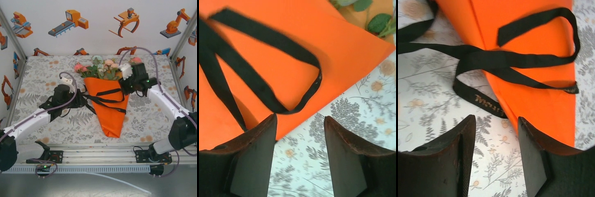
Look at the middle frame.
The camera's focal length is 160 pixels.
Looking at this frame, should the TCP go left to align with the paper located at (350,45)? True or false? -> false
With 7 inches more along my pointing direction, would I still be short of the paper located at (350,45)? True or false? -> false
